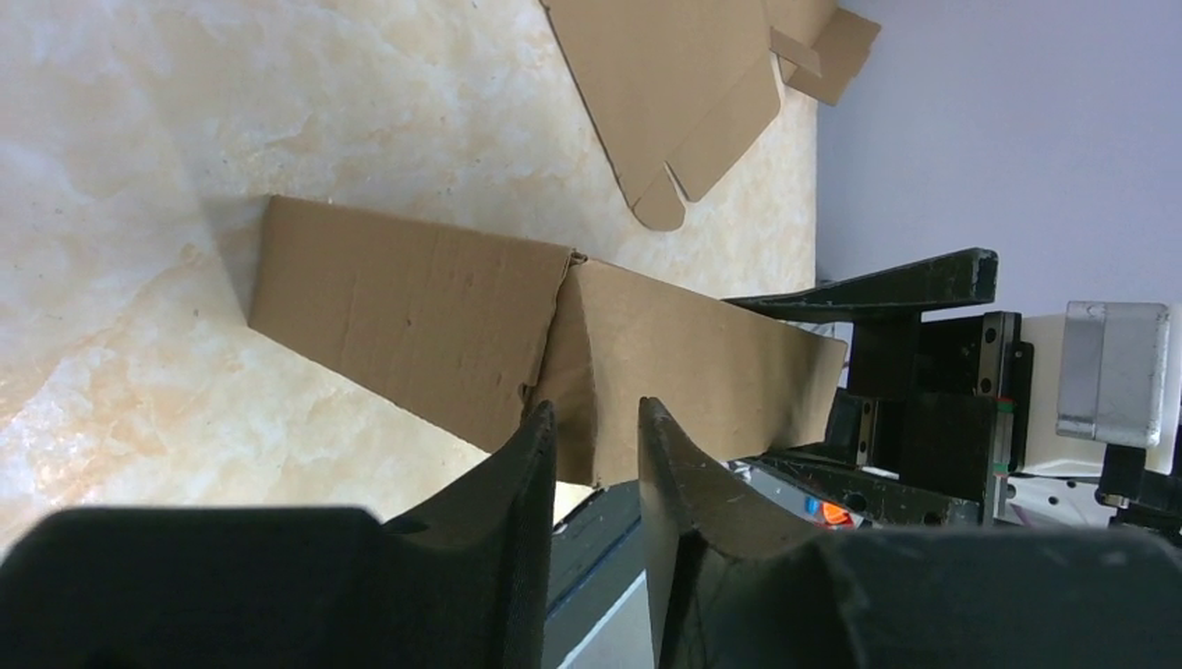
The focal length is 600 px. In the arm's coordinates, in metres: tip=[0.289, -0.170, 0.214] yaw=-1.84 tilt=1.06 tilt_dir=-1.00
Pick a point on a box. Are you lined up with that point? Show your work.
Box: pixel (478, 324)
Spot straight below the gripper: (599, 412)
Error right in the picture ≈ -0.010 m
Error up in the picture ≈ 0.020 m
Picture right, in the arm's axes = (cos(yaw), sin(yaw)) = (cos(-1.84), sin(-1.84)) = (-0.266, -0.964)
Picture up, in the arm's axes = (-sin(yaw), cos(yaw)) = (0.964, -0.266)
Move = error right × picture right + error up × picture up = -0.010 × (-0.266, -0.964) + 0.020 × (0.964, -0.266) = (0.022, 0.004) m
Target = tip + move = (0.289, -0.170) + (0.022, 0.004) = (0.311, -0.166) m
Distance to move = √(0.022² + 0.004²) = 0.022 m
Lined up (within 0.02 m)? 0.022 ≥ 0.02, so no
